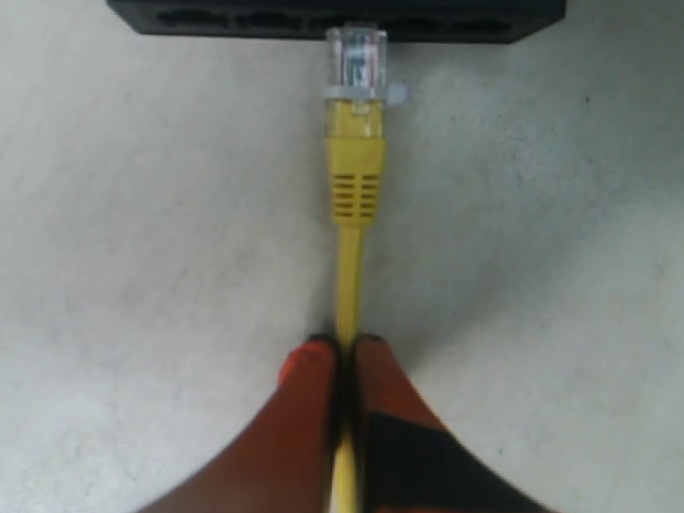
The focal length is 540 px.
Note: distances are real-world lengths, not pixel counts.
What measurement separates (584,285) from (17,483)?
0.135 m

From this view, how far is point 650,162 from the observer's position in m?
0.128

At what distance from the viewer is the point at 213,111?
11.3cm

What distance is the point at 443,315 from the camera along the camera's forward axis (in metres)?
0.127

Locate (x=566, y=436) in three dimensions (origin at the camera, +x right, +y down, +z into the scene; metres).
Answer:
(0.055, 0.044, 0.136)

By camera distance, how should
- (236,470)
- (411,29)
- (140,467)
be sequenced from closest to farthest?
1. (236,470)
2. (411,29)
3. (140,467)

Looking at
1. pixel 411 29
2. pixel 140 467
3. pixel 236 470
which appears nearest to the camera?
pixel 236 470

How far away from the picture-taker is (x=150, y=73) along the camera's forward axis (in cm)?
11.0

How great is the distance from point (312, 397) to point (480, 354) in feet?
0.182

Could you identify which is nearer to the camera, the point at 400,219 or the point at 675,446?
the point at 400,219

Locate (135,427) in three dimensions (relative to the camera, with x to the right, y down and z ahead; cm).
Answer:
(-4.5, 3.7, 12.1)

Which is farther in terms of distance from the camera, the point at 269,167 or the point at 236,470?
the point at 269,167

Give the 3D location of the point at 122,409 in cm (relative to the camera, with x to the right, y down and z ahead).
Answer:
(-4.8, 3.3, 12.0)

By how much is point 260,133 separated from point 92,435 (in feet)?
0.245

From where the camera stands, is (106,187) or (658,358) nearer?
(106,187)

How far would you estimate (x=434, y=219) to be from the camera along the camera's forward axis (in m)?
0.123

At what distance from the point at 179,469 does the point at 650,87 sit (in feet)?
0.452

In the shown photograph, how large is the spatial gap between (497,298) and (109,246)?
8.7 centimetres

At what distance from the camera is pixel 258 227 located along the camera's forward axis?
0.118 meters

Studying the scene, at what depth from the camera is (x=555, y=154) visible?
4.88 inches

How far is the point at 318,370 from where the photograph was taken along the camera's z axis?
0.097 m

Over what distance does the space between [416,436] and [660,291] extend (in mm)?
88

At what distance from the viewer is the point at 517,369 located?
0.432ft
